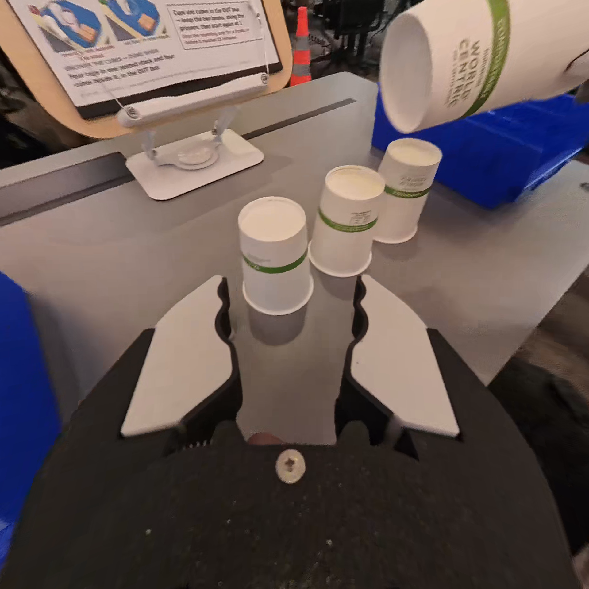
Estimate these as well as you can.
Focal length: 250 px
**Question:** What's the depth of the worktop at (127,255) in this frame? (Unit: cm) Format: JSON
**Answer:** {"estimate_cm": 34.7}

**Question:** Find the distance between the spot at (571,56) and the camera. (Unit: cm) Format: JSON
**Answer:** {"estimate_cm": 14.2}

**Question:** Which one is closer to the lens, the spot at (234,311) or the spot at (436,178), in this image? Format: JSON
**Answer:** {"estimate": "spot at (234,311)"}

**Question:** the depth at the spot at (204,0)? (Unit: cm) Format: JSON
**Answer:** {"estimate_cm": 30.6}

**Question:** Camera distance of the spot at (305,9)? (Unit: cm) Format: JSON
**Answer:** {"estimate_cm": 137.8}

